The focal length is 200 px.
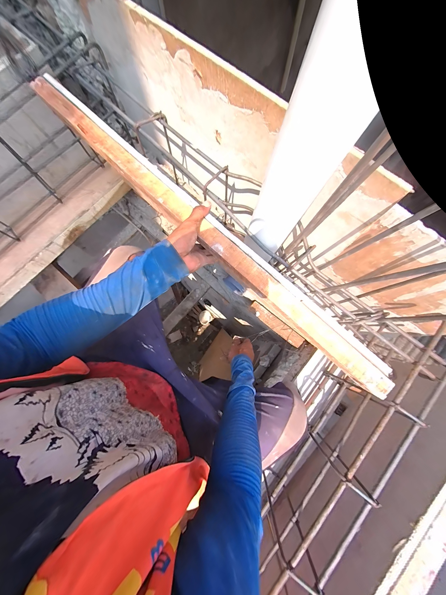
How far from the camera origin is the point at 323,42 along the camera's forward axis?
16.3 cm

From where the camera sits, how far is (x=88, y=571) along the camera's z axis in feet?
0.40

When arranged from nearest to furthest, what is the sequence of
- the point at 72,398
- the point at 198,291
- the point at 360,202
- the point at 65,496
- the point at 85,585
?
the point at 85,585, the point at 65,496, the point at 72,398, the point at 360,202, the point at 198,291

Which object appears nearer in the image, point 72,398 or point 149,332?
point 72,398

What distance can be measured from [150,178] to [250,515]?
1.812 feet

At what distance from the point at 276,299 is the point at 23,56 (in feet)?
2.51

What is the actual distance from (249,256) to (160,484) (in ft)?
1.10

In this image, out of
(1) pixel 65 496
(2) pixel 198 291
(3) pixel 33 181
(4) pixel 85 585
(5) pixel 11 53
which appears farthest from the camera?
(2) pixel 198 291

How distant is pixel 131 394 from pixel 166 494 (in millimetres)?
181

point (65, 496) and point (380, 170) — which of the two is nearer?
point (65, 496)

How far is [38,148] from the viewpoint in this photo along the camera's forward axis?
1.869ft

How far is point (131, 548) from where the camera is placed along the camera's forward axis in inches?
5.85

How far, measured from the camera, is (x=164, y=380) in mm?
474

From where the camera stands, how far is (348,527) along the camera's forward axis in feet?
1.05

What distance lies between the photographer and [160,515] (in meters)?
0.18

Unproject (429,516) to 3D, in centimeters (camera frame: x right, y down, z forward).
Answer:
(31.2, 33.1, 29.5)

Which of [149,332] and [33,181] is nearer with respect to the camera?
[149,332]

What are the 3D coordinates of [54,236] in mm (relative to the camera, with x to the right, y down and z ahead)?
(-561, -204, 649)

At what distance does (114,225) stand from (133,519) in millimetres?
1365

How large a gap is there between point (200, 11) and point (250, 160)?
2.156 feet

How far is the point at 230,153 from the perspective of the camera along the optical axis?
1.553 feet

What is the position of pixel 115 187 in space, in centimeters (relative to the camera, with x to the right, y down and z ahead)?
(-38.5, -39.3, 69.8)

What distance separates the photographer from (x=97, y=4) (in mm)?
410
